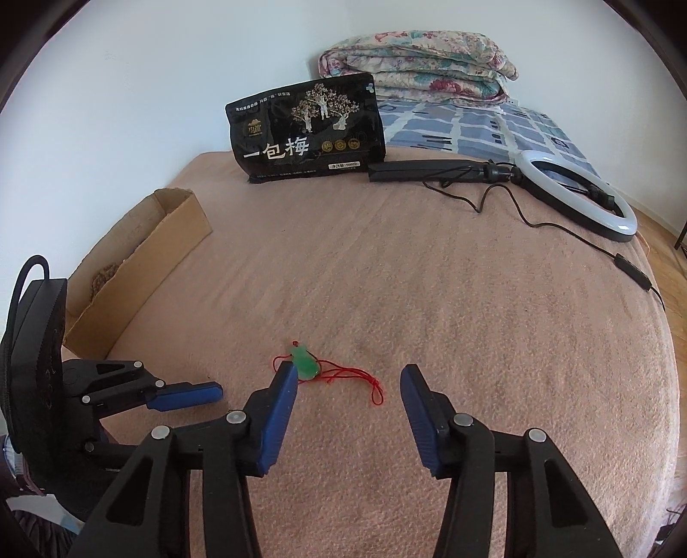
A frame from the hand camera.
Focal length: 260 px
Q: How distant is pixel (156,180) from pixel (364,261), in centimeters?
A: Looks like 59.5 centimeters.
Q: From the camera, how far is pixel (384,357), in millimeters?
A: 181 millimeters, roughly.
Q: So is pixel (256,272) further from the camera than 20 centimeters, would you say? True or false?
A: True
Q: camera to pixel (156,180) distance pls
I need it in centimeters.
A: It's roughly 48.0 centimeters from the lens.
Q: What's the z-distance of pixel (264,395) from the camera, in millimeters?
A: About 89 millimeters.
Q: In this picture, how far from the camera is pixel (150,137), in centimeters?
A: It's roughly 41.4 centimeters from the lens.
